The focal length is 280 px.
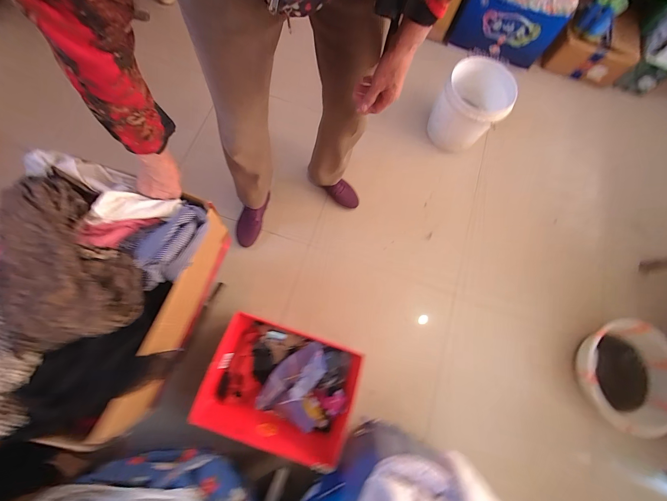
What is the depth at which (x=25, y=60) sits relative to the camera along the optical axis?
1.282 m

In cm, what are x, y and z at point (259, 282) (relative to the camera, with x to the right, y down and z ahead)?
(-27.0, 11.8, 102.8)

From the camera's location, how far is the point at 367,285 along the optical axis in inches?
43.65

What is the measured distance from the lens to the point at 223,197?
1.240 meters

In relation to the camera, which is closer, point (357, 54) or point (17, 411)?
point (17, 411)

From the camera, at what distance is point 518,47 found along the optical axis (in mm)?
1202

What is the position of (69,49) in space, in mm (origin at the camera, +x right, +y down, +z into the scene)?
(-269, -205, 287)

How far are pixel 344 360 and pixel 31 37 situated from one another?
1947mm

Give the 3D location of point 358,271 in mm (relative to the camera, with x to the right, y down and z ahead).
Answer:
(97, 85, 1114)

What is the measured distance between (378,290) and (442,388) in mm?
393

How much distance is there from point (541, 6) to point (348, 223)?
1.084 metres

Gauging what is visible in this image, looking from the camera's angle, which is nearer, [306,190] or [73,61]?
[73,61]

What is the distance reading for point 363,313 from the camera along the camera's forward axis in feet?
3.539

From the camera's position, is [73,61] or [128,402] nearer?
[73,61]

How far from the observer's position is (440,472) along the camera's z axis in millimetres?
559

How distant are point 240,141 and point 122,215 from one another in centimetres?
30.1

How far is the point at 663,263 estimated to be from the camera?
1.039 m

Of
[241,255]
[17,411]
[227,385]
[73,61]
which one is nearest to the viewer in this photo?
[73,61]

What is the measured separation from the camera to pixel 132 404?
52.7 cm

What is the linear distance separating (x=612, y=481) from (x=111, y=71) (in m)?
1.835

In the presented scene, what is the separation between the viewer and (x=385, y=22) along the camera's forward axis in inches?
20.62

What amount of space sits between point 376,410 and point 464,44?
1.512 metres

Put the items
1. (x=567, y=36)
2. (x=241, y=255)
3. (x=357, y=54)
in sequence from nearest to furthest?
(x=357, y=54) < (x=241, y=255) < (x=567, y=36)
